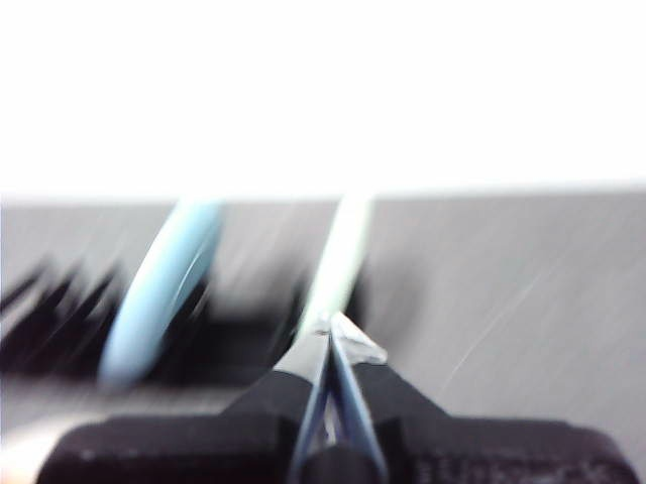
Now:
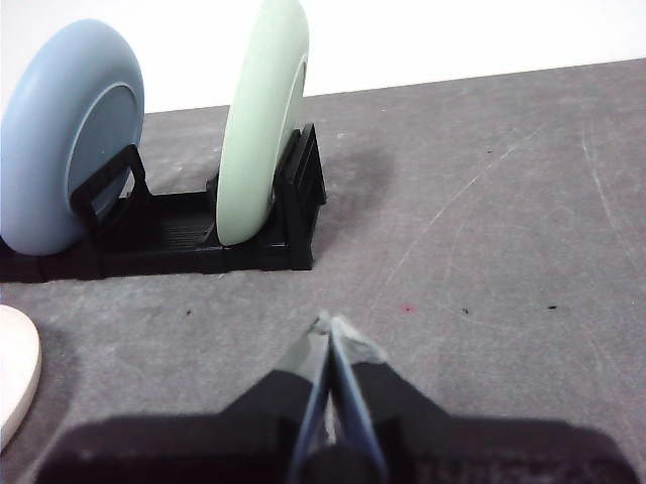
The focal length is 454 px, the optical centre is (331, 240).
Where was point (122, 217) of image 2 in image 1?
[198, 328]
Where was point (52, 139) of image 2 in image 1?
[164, 297]
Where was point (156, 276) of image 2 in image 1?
[227, 391]
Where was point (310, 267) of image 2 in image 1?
hidden
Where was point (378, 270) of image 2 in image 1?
hidden
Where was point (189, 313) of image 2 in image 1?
hidden
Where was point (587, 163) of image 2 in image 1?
[602, 310]
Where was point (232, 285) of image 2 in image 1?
hidden
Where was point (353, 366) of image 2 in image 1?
on the gripper
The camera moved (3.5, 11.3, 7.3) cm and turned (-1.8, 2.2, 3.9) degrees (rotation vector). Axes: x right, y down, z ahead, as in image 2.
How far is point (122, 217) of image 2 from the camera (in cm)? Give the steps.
Same point in image 1: (198, 328)
Lens distortion: small
Without the rotation = (198, 328) rotated by (1.8, -2.2, -3.9) degrees = (186, 324)
Disparity in y = 324 - 217 = 107 px
Pixels from centre = 324 - 240 = 84 px
Depth = (focal length * move down - pixels from centre * move ahead) / disparity = (454 * 11.3 - 84 * 7.3) / 107 = (5130.2 - 613.2) / 107 = 4517 / 107 = 42.2 cm
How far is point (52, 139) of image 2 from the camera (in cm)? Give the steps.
Same point in image 1: (164, 297)
Lens distortion: small
Without the rotation = (164, 297) rotated by (1.8, -2.2, -3.9) degrees = (148, 295)
Disparity in y = 295 - 139 = 156 px
Pixels from centre = 295 - 240 = 55 px
Depth = (focal length * move down - pixels from centre * move ahead) / disparity = (454 * 11.3 - 55 * 7.3) / 156 = (5130.2 - 401.5) / 156 = 4728.7 / 156 = 30.3 cm
